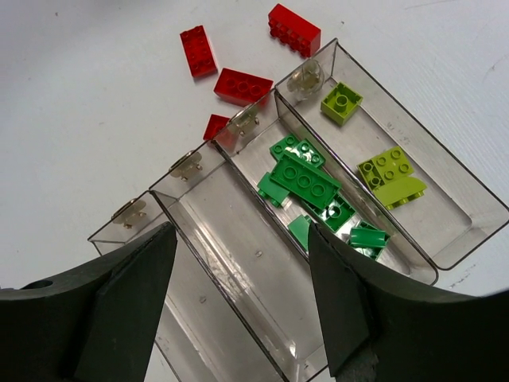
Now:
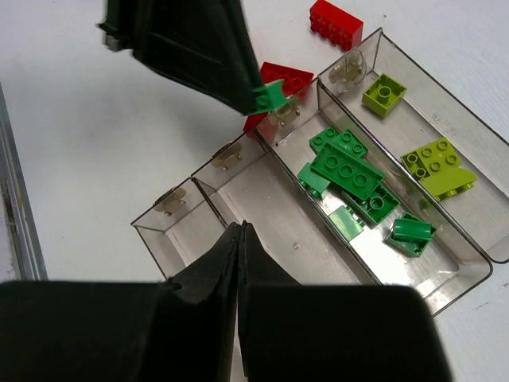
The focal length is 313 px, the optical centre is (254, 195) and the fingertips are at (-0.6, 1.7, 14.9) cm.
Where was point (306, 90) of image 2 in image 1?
[265, 98]
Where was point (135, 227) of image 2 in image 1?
[92, 242]
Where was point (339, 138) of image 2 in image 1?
[298, 147]
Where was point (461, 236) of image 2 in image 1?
[411, 245]
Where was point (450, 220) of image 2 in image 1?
[401, 230]
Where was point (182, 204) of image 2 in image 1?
[142, 216]
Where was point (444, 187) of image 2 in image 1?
[396, 196]
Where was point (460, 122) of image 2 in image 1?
[412, 132]
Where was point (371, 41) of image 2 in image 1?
[328, 51]
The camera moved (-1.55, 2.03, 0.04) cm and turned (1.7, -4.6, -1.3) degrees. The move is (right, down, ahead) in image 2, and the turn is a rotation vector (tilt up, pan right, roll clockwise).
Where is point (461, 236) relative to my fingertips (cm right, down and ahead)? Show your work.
Same point in image 1: (411, 245)
Lens distortion: small
With the camera's turn undone = (411, 245) rotated by (-1.7, 4.6, 1.3) degrees = (443, 261)
Shift in y = 261 − 236 = 25 px
Pixels from centre = 261 − 195 = 66 px
Depth = (focal length × move down − pixels from centre × move ahead) / shift = (313 × 2.03 − 66 × 0.04) / 25 = (635.39 − 2.64) / 25 = 632.75 / 25 = 25.3 cm
Right of the camera ≈ 17.0 cm
Down from the camera ≈ 3.4 cm
Offset = (right, down, depth) − fingertips = (17.0, 3.4, 25.3) − (-0.6, 1.7, 14.9) = (17.6, 1.7, 10.4) cm
Is that point where the fingertips would close? no
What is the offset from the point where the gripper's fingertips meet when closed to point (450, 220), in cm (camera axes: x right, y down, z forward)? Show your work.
Same point in image 1: (401, 230)
Lens distortion: small
With the camera's turn undone = (401, 230) rotated by (-1.7, 4.6, 1.3) degrees = (433, 245)
Shift in y = 245 − 220 = 25 px
Pixels from centre = 245 − 195 = 50 px
Depth = (focal length × move down − pixels from centre × move ahead) / shift = (313 × 2.03 − 50 × 0.04) / 25 = (635.39 − 2) / 25 = 633.39 / 25 = 25.3 cm
Right of the camera ≈ 16.0 cm
Down from the camera ≈ 2.1 cm
Offset = (right, down, depth) − fingertips = (16.0, 2.1, 25.3) − (-0.6, 1.7, 14.9) = (16.6, 0.4, 10.4) cm
Is that point where the fingertips would close? no
